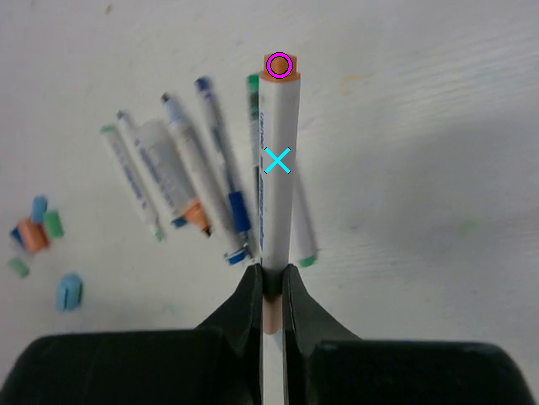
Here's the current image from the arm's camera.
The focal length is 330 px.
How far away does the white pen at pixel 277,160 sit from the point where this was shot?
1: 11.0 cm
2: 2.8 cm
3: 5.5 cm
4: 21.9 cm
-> 1
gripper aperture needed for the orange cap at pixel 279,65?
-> 1.0 cm
